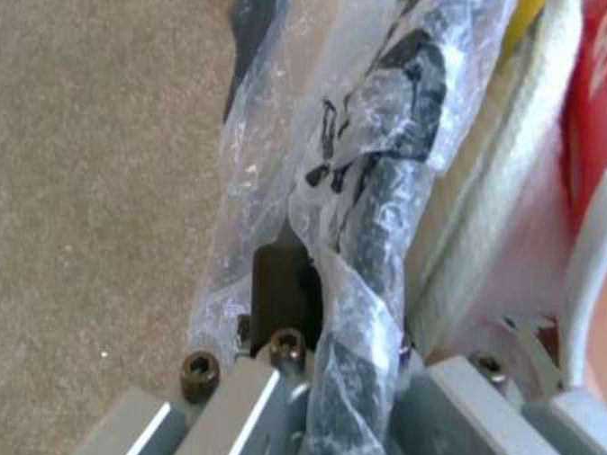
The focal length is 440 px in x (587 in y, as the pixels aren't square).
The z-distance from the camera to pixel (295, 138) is 137 mm.
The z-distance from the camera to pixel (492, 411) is 82 mm.
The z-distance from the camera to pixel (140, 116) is 451 mm.
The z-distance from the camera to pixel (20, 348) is 366 mm.
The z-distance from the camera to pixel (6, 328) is 370 mm.
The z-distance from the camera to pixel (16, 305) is 377 mm.
